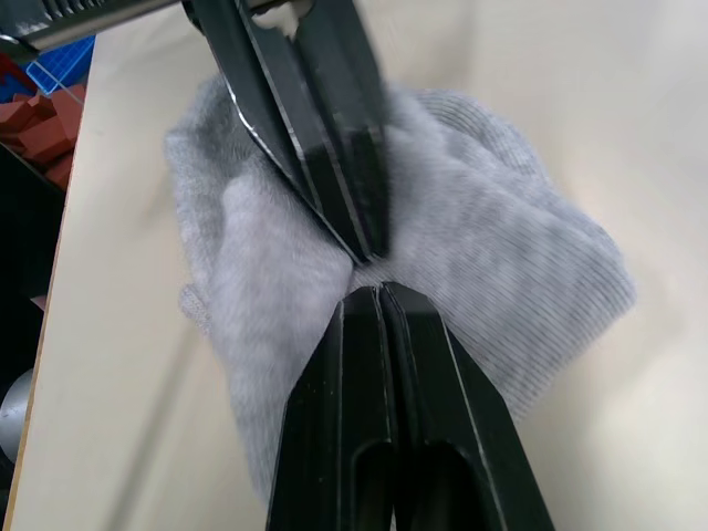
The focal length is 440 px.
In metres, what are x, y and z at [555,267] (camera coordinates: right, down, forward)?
(0.038, 0.001, 0.081)

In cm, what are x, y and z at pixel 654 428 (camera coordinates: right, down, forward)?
(6.0, 3.3, 8.4)

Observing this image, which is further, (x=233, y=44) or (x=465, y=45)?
(x=465, y=45)

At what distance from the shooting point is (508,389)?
0.083m

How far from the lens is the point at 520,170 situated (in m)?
0.106

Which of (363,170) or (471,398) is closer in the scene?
(471,398)

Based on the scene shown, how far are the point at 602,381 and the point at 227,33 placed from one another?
0.354ft

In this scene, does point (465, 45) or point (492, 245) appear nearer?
point (492, 245)

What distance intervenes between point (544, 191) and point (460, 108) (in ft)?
0.137

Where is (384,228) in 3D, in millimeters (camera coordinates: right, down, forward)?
(7, -8, 103)

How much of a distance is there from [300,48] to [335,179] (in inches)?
1.20

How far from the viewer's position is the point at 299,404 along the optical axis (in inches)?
2.47

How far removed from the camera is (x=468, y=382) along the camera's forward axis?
2.55 inches

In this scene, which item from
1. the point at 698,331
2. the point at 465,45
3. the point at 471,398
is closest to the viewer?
the point at 471,398

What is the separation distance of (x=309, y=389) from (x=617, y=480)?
66 millimetres

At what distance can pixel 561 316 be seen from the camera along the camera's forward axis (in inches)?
3.13

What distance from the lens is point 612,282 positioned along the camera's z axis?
0.080m

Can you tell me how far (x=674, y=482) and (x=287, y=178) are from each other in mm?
101

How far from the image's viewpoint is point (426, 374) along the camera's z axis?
6.3 centimetres

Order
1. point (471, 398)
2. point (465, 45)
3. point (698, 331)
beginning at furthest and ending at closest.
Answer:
point (465, 45), point (698, 331), point (471, 398)

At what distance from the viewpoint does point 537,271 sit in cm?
8.2

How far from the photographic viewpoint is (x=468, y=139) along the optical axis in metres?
0.113
